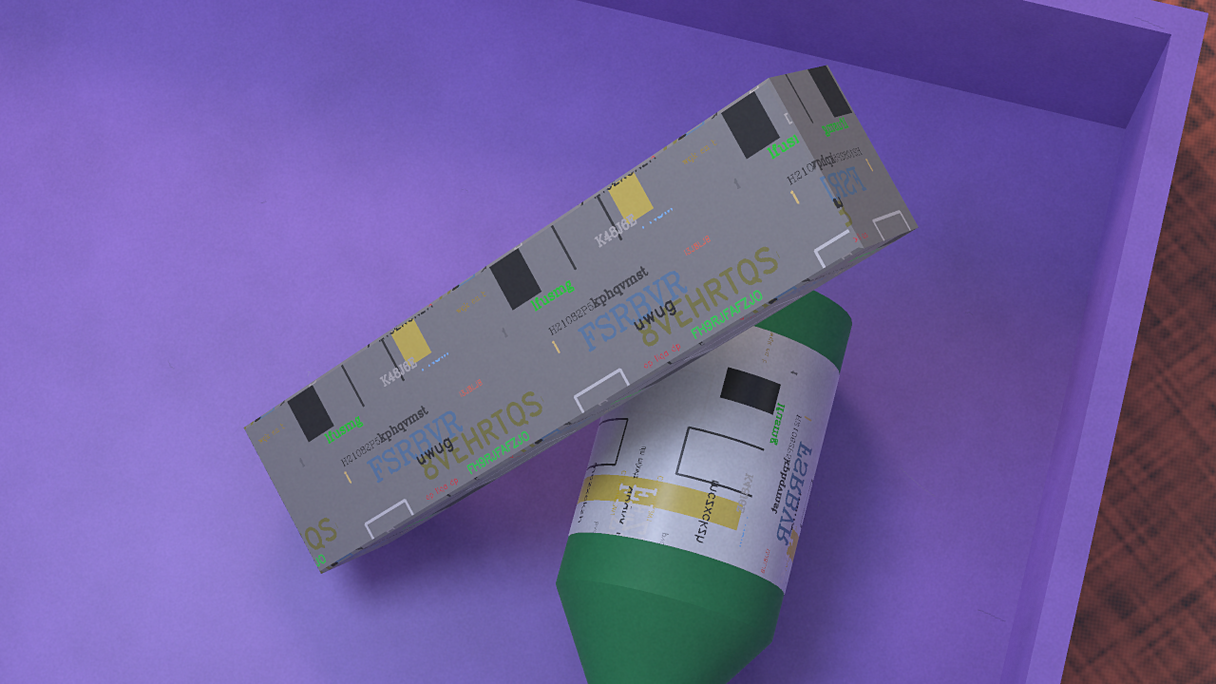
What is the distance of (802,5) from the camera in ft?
2.22

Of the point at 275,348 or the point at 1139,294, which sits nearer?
the point at 1139,294

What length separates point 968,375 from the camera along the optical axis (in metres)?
0.68

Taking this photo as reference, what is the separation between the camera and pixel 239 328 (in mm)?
696

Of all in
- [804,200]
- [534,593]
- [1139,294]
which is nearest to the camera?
[804,200]

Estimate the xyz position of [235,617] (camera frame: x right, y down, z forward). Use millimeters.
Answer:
(-104, 77, 674)

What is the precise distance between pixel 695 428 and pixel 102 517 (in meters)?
0.18

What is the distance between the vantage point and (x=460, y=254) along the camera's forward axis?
2.295ft

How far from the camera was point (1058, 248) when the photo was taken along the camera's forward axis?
2.272ft

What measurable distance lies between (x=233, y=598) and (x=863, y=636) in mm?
176

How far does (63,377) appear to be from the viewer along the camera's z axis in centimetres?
69.5

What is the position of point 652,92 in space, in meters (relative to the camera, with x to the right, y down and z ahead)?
(0.013, -0.073, 0.710)

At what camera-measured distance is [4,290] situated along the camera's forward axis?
0.70 m

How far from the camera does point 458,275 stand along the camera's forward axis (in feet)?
2.29

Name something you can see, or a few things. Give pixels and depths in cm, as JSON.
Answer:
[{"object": "box", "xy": [584, 315], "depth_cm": 59.2}]

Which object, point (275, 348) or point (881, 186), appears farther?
point (275, 348)

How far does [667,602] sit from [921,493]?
0.10m

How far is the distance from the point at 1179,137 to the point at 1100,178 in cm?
7.4
